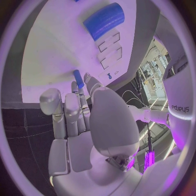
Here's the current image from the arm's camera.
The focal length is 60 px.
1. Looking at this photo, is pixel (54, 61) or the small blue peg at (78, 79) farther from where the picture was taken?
the small blue peg at (78, 79)
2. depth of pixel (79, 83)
126 mm
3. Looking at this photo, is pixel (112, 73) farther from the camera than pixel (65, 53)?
yes
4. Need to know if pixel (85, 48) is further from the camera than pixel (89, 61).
no
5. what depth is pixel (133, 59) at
217 mm
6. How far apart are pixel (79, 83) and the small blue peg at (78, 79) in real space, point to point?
10 mm
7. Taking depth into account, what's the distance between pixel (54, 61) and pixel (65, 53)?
27 mm
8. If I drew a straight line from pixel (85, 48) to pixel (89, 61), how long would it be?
35 mm
